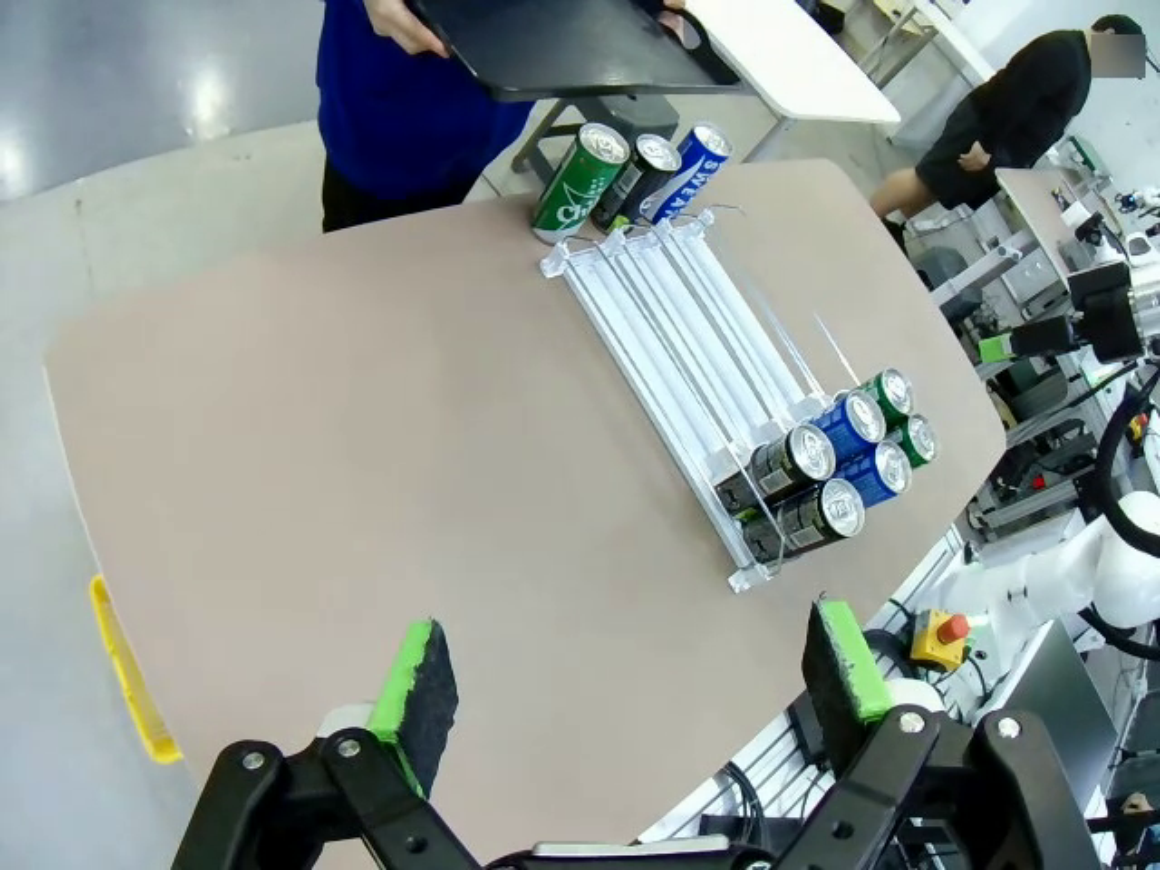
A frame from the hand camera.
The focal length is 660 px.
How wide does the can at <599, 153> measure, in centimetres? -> Maybe 4.7 centimetres.
